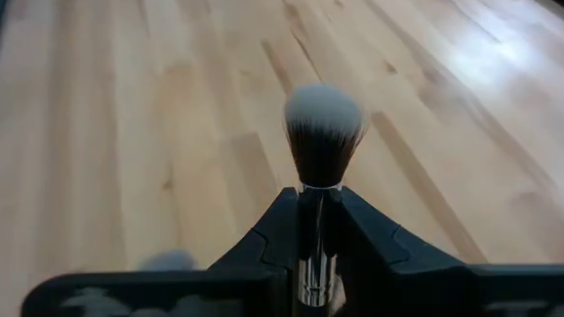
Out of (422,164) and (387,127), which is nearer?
(422,164)

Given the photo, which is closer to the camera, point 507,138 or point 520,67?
point 507,138

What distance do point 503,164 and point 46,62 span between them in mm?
521

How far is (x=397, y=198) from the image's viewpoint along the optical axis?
274 mm

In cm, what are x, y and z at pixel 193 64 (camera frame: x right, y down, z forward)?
(-10.5, -11.2, 37.9)

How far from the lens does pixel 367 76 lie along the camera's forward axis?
0.355m

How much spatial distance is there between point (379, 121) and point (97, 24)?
0.396m

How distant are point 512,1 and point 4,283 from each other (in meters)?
0.641

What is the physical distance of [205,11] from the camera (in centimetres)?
43.8

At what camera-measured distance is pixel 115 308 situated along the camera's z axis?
0.035m

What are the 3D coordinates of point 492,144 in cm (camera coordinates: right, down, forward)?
(20.3, -1.3, 29.9)

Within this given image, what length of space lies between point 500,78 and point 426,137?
0.129m

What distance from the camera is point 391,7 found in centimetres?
42.5

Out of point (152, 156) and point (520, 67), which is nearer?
point (152, 156)

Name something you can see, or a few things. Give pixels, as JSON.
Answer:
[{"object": "makeup brush", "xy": [321, 137]}]

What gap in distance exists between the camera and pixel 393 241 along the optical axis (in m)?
0.068

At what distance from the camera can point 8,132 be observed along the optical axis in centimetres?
33.6

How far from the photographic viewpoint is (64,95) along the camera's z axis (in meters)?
0.362
